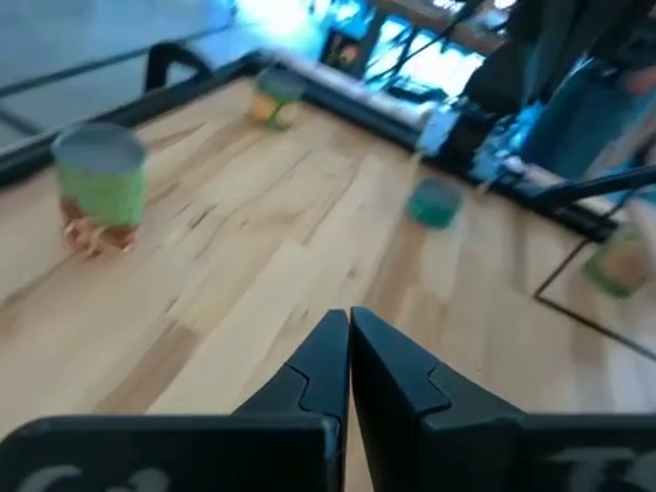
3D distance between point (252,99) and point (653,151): 2715 mm
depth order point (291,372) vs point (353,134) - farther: point (353,134)
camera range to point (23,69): 2158 mm
